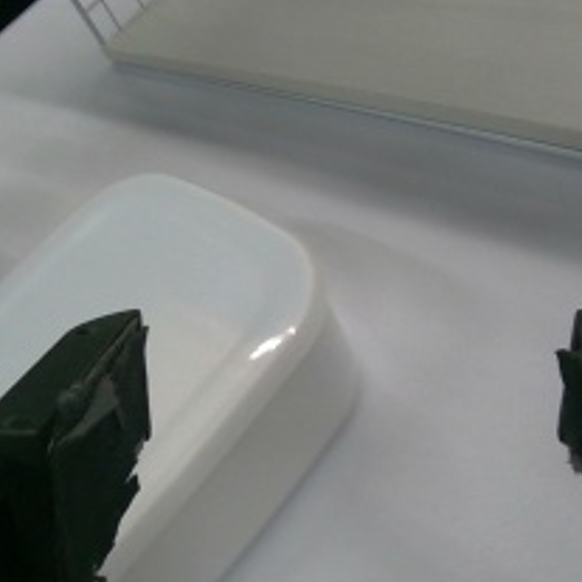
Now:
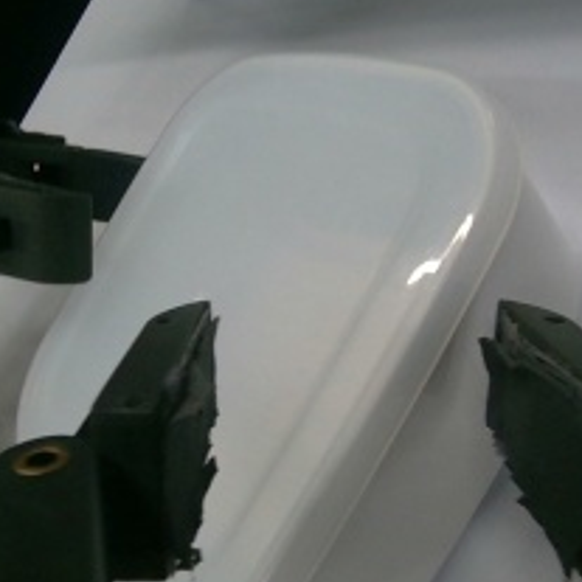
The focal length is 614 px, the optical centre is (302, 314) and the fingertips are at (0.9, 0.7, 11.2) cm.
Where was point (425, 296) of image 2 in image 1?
[260, 368]
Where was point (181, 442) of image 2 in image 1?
[83, 463]
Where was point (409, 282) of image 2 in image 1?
[251, 356]
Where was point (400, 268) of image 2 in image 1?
[248, 345]
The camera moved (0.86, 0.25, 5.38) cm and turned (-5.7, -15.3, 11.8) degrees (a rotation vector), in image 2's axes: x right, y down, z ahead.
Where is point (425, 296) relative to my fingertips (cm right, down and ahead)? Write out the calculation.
Same point in image 1: (260, 368)
Lens distortion: small
Corrected for the turn = (260, 368) rotated by (5.7, 15.3, -11.8) degrees = (430, 298)
Parallax in x = 430 − 425 = 5 px, too small to triangulate
Depth by eye ≈ 10.2 cm
Right of the camera = (x − centre x) × depth ÷ focal length = (425 − 302) × 10.2 ÷ 614 = 2.0 cm
Down from the camera = (y − centre y) × depth ÷ focal length = (296 − 314) × 10.2 ÷ 614 = -0.3 cm
Offset = (right, down, depth) − fingertips = (2.0, -0.3, 10.2) − (0.9, 0.7, 11.2) = (1.1, -1.0, -1.0) cm
Would the fingertips close on that exact spot? maybe
